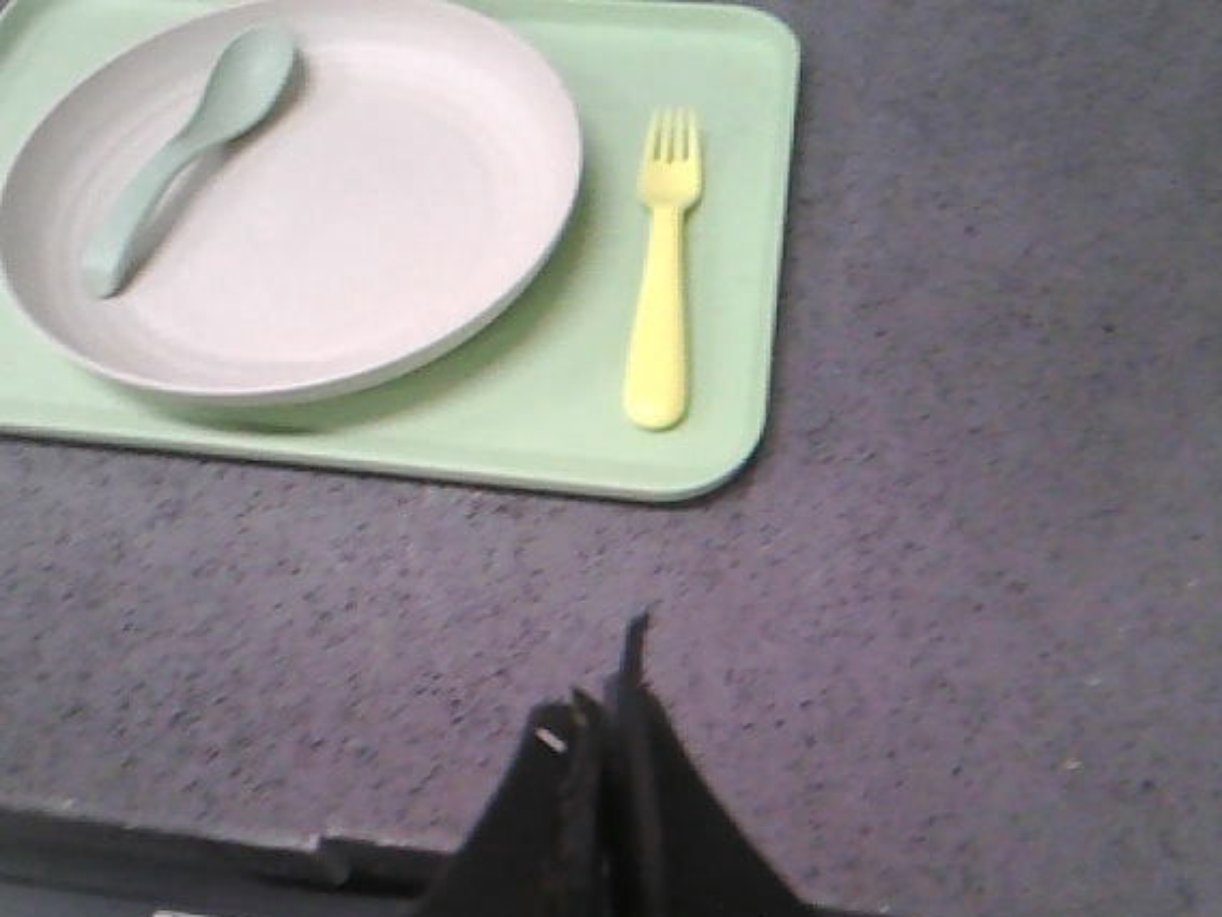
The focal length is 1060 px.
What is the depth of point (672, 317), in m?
0.392
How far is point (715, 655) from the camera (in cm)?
32.7
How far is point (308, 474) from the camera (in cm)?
37.1
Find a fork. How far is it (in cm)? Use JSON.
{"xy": [668, 181], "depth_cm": 43.5}
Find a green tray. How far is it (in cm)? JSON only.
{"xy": [515, 410], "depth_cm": 38.0}
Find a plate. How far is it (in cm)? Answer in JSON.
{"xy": [330, 257], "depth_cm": 42.2}
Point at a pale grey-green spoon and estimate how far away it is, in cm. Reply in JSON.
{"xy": [248, 80], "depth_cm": 46.3}
